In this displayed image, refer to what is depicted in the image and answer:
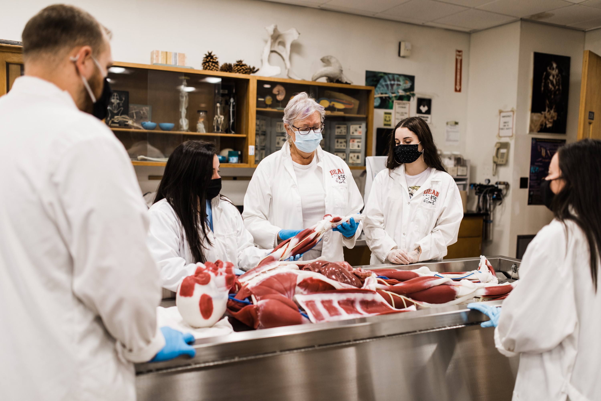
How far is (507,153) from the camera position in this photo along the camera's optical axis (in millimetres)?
5078

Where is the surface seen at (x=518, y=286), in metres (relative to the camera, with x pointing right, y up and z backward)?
(0.61, -0.24, -1.25)

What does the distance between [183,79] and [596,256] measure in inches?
144

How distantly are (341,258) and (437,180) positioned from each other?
0.76m

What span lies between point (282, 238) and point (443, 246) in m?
0.91

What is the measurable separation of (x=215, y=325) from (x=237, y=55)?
143 inches

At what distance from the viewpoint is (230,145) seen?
4398 mm

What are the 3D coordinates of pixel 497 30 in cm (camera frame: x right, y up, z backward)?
(231, 199, -520)

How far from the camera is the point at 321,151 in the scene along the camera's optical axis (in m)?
2.83

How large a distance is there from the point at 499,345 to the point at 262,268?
2.88 ft

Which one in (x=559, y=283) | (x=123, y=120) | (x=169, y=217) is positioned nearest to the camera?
(x=559, y=283)

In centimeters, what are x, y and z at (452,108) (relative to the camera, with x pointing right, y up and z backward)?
(192, 116, -560)

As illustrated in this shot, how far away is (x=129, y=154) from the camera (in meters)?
3.90

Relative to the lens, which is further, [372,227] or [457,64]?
[457,64]

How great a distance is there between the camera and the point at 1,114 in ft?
3.20

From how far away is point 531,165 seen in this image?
5.12 meters

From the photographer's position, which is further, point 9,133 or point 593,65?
point 593,65

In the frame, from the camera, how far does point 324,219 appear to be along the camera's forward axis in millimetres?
2168

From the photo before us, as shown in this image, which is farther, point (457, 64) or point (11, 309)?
point (457, 64)

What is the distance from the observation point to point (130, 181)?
0.97 m

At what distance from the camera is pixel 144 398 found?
3.92ft

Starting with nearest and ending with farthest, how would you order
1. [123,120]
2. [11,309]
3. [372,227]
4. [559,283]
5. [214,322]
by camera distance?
[11,309] < [559,283] < [214,322] < [372,227] < [123,120]

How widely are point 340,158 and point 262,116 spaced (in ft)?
5.44
